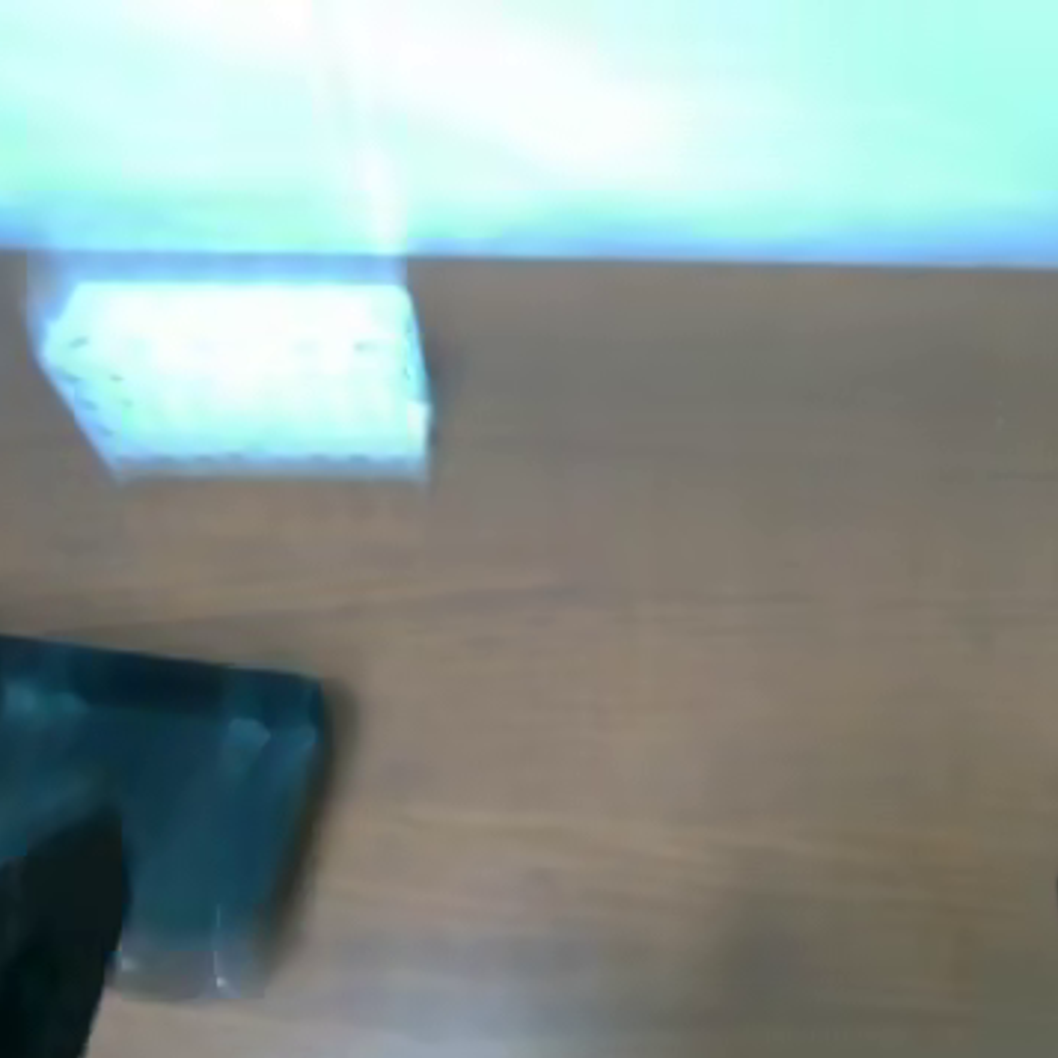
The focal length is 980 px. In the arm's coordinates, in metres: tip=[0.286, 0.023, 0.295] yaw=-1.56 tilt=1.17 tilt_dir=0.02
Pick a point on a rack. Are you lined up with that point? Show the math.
Rack: pixel (236, 375)
Spot straight below the gripper: below the image
Gap right in the image ≈ -0.192 m
Gap up in the image ≈ 0.325 m
Image right, in the arm's axes = (cos(yaw), sin(yaw)) = (cos(-1.56), sin(-1.56)) = (0.011, -1.000)
Image up, in the arm's axes = (-sin(yaw), cos(yaw)) = (1.000, 0.011)
Move = gap right × image right + gap up × image up = -0.192 × (0.011, -1.000) + 0.325 × (1.000, 0.011) = (0.323, 0.196) m
New position = tip + move = (0.286, 0.023) + (0.323, 0.196) = (0.609, 0.219) m
Length of the move = √(0.323² + 0.196²) = 0.378 m
Lined up (within 0.02 m)? 0.378 ≥ 0.02, so no
